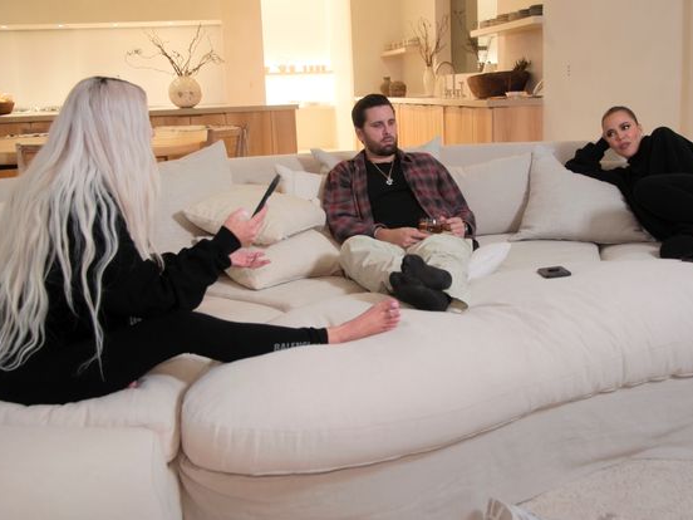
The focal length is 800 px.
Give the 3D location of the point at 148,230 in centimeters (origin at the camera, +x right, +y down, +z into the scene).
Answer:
(-48, -7, 197)

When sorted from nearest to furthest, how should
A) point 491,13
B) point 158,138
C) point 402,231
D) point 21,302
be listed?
point 21,302 → point 402,231 → point 158,138 → point 491,13

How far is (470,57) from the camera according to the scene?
843 cm

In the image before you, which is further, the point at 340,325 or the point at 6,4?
the point at 6,4

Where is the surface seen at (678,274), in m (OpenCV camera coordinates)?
(1.02, 0.04, 2.41)

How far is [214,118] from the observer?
6.66 metres

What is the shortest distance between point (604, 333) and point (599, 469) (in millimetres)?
368

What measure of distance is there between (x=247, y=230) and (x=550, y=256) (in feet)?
4.70

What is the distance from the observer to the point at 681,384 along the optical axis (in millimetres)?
2196

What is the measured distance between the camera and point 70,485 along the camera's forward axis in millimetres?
1571

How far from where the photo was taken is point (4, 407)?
1861mm

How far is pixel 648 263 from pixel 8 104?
5.34 m

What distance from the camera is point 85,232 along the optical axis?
1777 mm

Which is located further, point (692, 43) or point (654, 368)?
point (692, 43)

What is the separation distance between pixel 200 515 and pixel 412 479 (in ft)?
1.64

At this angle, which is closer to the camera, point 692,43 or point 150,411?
point 150,411

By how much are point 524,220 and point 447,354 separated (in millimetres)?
1551

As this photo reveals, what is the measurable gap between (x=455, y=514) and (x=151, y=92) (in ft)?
28.3

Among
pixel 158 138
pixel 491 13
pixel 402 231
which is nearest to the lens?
pixel 402 231

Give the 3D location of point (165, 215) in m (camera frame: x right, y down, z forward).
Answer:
(-0.64, -0.16, 2.86)

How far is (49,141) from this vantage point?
6.17 feet

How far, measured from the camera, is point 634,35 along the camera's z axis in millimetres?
5112

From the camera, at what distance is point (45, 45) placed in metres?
9.35
